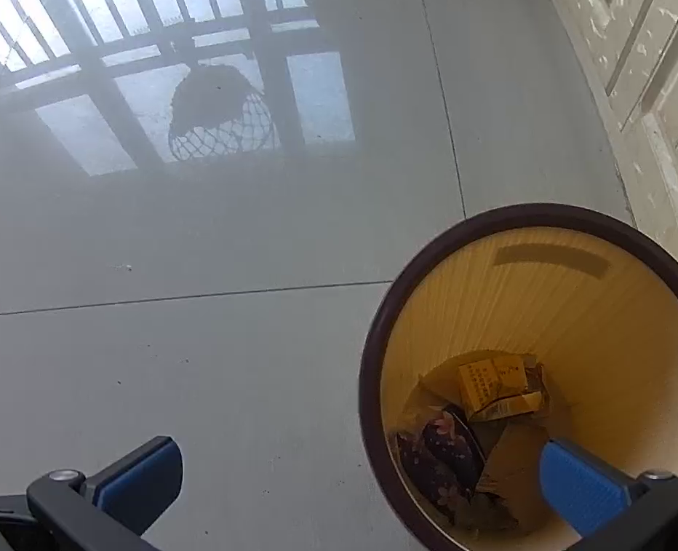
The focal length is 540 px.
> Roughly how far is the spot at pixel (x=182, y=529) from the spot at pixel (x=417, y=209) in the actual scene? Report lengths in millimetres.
around 457 mm
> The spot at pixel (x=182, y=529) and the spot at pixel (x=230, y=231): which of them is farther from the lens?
the spot at pixel (x=230, y=231)
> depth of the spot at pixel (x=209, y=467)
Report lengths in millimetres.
around 545 mm
